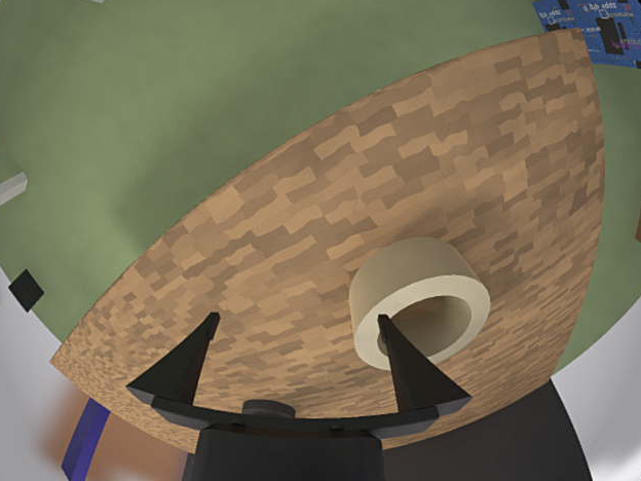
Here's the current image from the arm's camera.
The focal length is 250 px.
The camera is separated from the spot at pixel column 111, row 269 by one hundred twenty-four centimetres.
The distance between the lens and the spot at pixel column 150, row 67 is seventy centimetres.
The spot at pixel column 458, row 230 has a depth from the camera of eighteen centimetres.
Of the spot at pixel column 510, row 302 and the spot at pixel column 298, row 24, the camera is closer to the spot at pixel column 510, row 302.
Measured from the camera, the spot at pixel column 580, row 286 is twenty-two centimetres away.
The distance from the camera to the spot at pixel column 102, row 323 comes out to twenty-five centimetres.
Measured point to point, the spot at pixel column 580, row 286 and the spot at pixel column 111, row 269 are two hundred six centimetres apart.
